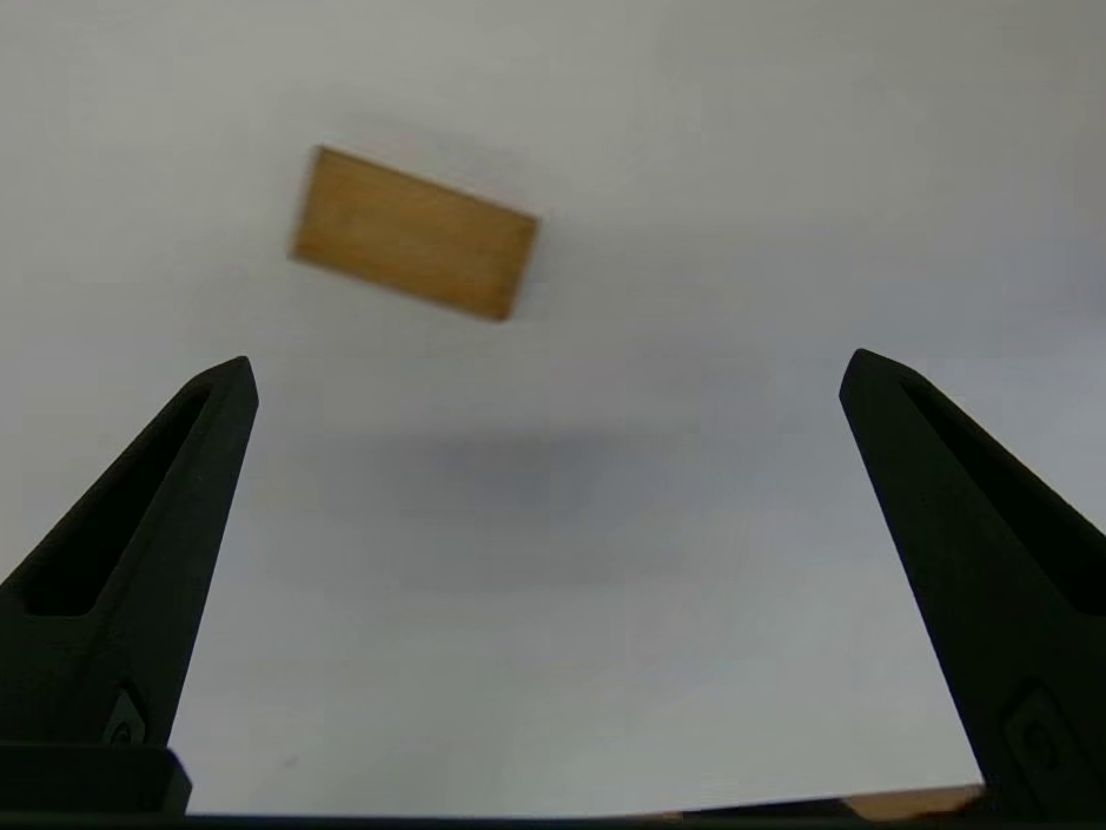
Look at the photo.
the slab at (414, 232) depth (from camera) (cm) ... 20
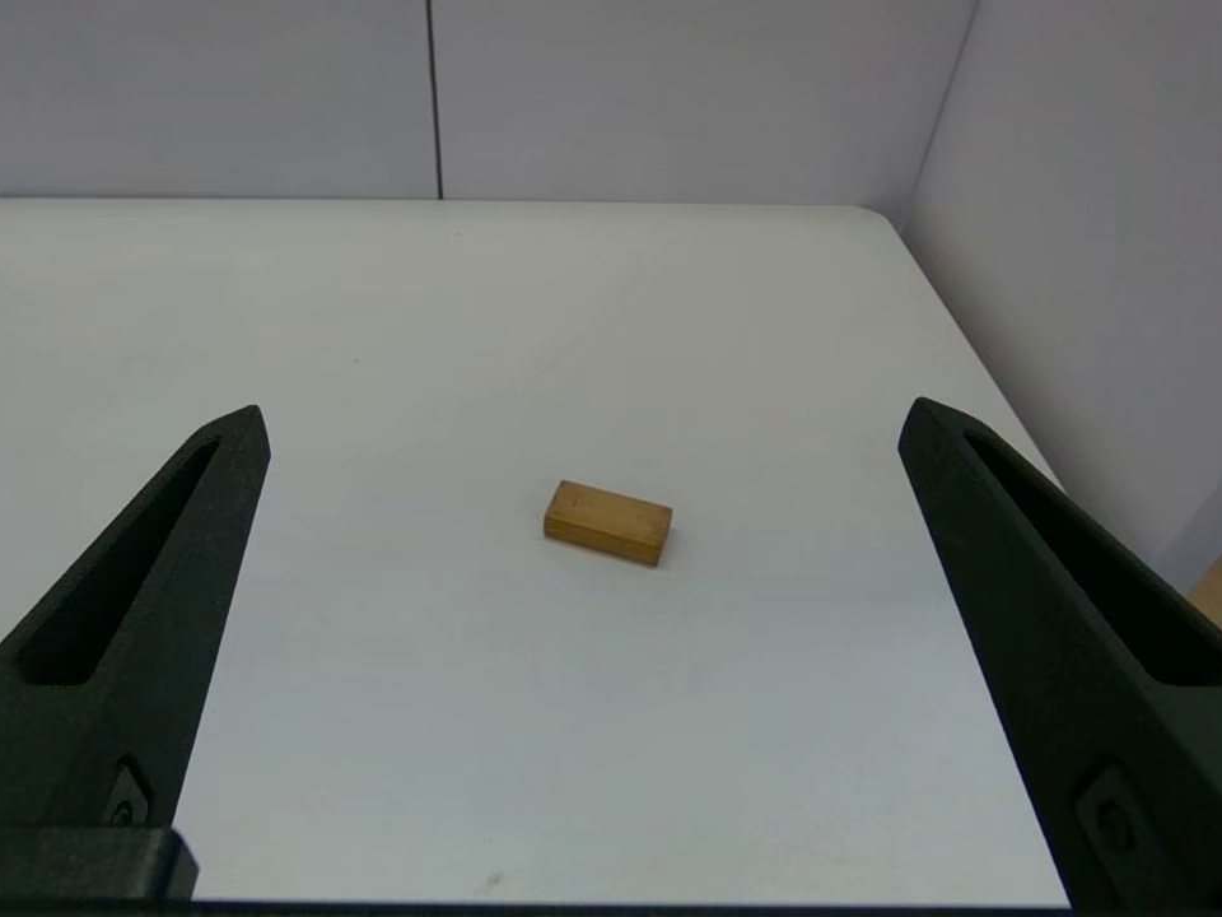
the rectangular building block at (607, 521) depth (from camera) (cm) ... 37
